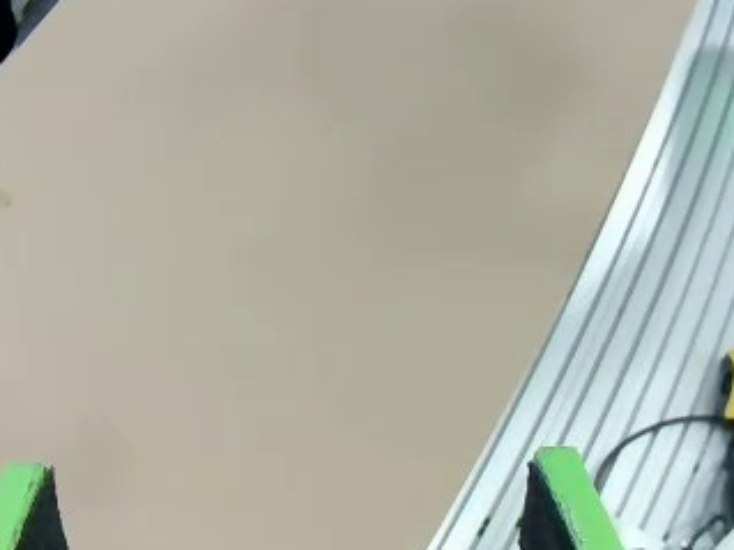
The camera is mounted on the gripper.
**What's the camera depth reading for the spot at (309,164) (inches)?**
Roughly 30 inches

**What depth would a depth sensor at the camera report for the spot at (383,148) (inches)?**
Roughly 31 inches

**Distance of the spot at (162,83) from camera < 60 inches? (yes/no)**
Yes

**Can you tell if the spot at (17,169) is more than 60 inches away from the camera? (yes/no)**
No

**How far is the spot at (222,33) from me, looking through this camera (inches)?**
Roughly 32 inches

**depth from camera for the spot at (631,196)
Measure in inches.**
Roughly 37 inches

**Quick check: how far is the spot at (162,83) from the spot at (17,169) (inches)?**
Roughly 7 inches

